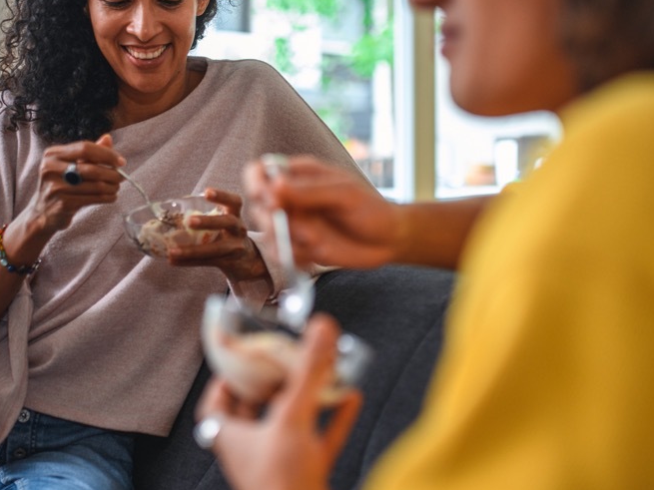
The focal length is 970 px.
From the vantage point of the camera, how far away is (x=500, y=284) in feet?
1.68

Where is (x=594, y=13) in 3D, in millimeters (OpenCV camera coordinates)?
(182, -158, 658)

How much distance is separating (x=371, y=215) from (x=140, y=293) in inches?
30.4

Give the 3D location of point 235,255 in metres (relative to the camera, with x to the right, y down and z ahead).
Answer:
(-0.15, 0.02, 1.59)

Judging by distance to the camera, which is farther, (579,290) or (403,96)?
(403,96)

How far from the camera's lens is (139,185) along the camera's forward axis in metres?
1.82

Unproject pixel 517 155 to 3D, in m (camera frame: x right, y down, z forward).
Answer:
(0.88, -0.41, 4.47)

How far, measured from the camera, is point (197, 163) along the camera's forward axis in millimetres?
1899

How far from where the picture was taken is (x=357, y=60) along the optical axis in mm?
5099

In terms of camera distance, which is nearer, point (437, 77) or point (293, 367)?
point (293, 367)

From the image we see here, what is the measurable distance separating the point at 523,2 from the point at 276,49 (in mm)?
4333

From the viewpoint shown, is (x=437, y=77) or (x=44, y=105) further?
(x=437, y=77)

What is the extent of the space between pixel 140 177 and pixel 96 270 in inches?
7.9

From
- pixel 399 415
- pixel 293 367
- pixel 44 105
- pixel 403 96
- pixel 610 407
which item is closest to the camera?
pixel 610 407

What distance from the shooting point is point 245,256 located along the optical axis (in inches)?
63.4

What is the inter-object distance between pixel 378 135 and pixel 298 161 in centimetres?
382

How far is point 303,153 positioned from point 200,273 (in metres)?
0.32

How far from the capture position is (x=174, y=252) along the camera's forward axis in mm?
1521

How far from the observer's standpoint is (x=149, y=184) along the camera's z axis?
186 centimetres

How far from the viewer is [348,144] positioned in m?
4.96

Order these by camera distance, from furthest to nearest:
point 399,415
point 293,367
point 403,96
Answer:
1. point 403,96
2. point 399,415
3. point 293,367

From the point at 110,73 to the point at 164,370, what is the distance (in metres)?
0.63

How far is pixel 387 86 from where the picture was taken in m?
4.89
